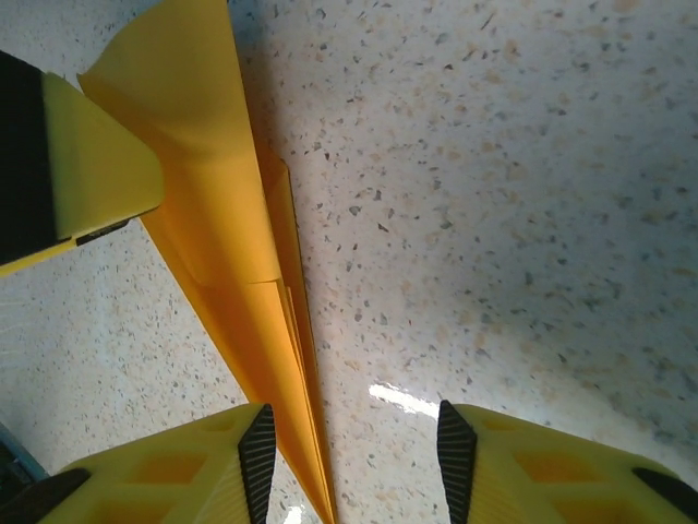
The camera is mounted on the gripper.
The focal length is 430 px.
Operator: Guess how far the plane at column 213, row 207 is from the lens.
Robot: 15.3cm.
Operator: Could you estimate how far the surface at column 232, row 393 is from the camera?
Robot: 18.6cm.
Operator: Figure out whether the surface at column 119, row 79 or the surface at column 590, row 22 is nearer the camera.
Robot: The surface at column 590, row 22.
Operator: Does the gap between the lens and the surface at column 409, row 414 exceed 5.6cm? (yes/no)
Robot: Yes.
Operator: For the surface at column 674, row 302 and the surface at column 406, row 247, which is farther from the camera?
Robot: The surface at column 406, row 247.
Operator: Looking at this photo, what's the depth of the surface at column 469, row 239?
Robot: 11.6cm.
